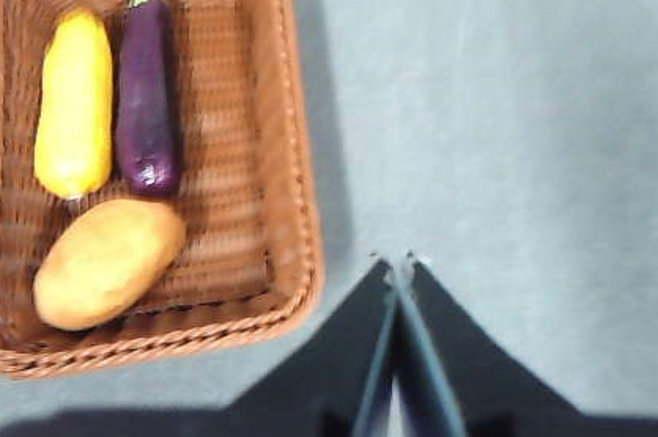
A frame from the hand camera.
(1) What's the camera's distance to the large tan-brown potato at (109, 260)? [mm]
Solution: about 402 millimeters
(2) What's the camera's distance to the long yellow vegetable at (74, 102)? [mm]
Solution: about 454 millimeters
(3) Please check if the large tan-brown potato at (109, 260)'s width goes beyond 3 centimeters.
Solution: yes
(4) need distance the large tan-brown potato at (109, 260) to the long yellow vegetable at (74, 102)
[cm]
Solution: about 11.4 centimeters
